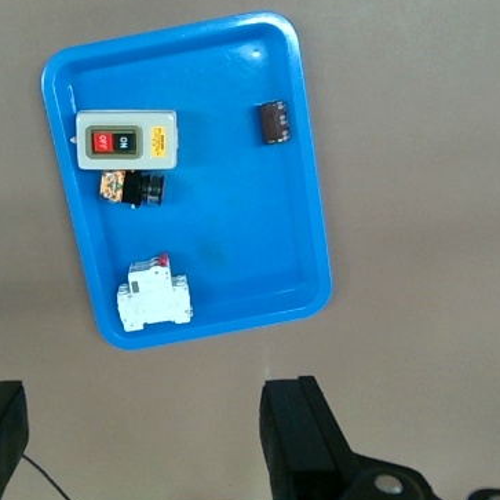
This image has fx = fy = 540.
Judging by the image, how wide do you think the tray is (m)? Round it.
about 0.26 m

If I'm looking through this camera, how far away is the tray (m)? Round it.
about 0.61 m

